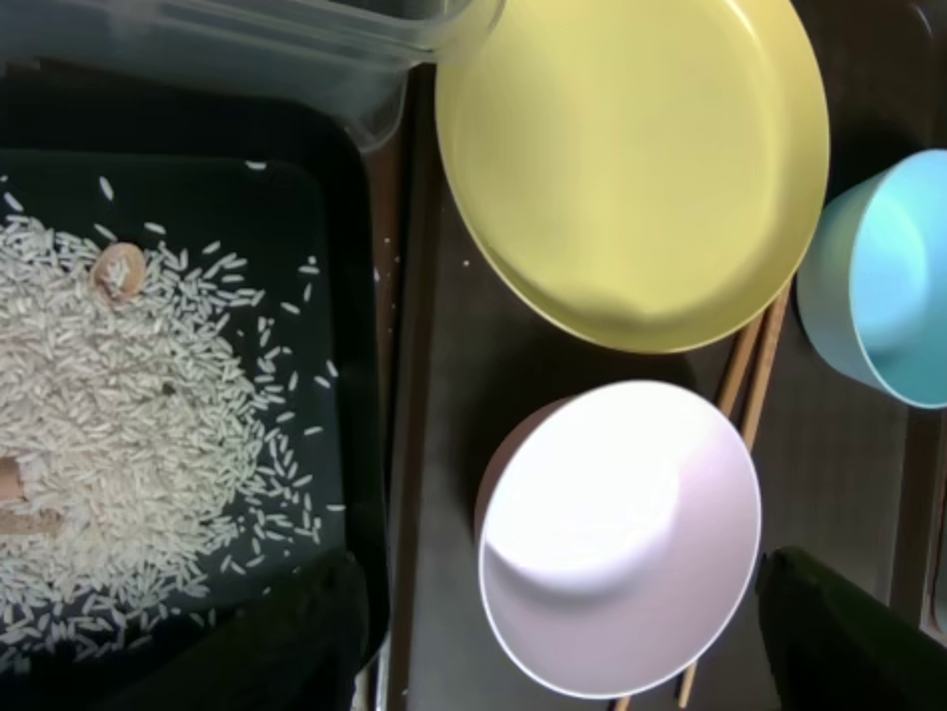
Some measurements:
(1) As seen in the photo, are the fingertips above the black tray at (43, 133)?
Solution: No.
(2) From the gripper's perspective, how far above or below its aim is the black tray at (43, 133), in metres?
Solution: 0.046 m up.
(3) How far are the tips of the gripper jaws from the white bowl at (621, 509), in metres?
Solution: 0.196 m.
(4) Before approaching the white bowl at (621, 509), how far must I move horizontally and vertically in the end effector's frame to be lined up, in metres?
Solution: 0.028 m to the right and 0.116 m down.
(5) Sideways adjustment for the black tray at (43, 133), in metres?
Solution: 0.154 m to the left.
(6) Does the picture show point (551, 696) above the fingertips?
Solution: No.
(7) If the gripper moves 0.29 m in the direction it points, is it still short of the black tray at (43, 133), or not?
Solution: No.
